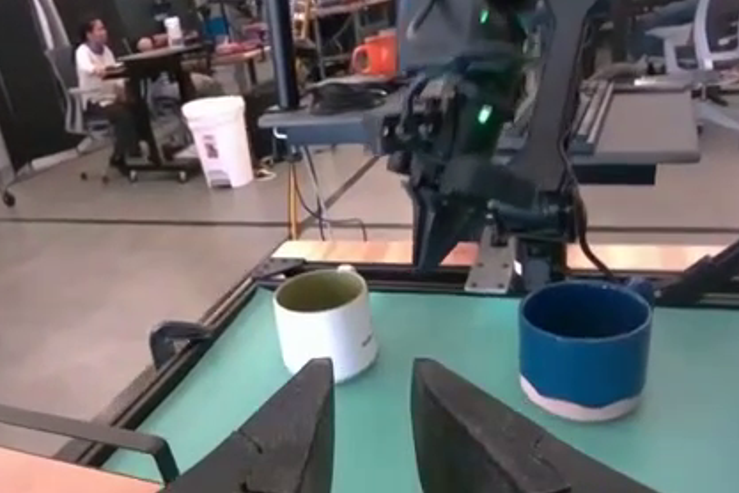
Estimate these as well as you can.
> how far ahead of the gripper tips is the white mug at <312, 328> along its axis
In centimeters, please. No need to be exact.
41 cm.
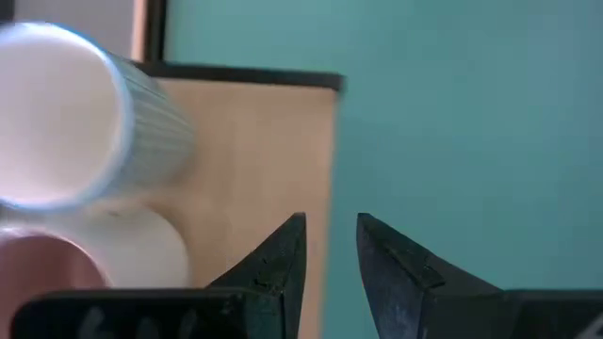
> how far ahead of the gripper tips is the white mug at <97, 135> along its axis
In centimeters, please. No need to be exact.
3 cm.
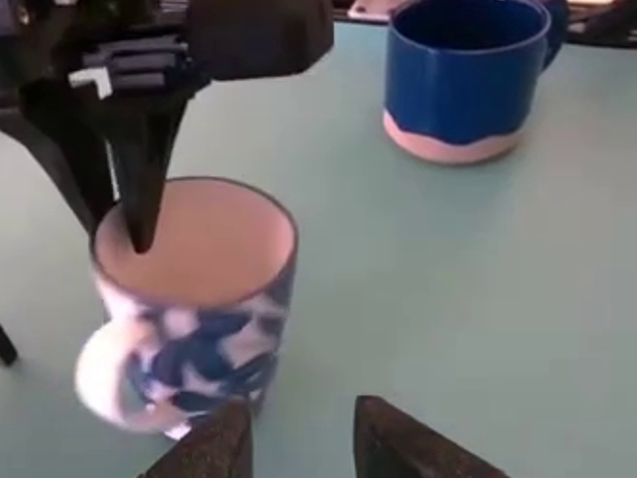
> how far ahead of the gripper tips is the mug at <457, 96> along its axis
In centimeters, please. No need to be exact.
34 cm.
